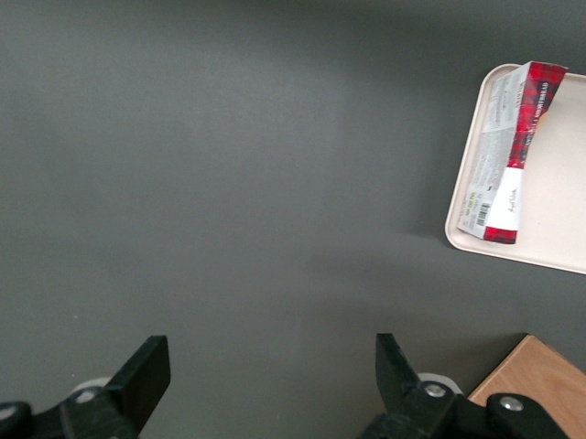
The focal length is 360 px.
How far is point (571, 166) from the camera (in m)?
0.50
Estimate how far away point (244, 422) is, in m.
0.62
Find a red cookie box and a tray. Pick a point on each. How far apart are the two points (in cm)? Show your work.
Red cookie box: at (509, 155), depth ≈ 41.1 cm
Tray: at (549, 216), depth ≈ 51.1 cm
Offset in the image plane ≈ 13.7 cm
Depth offset = 51.1 - 41.1 = 10.0 cm
Straight-line distance = sqrt(offset in the image plane^2 + depth offset^2) = sqrt(13.7^2 + 10.0^2) = 17.0 cm
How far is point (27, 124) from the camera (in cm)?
56.3
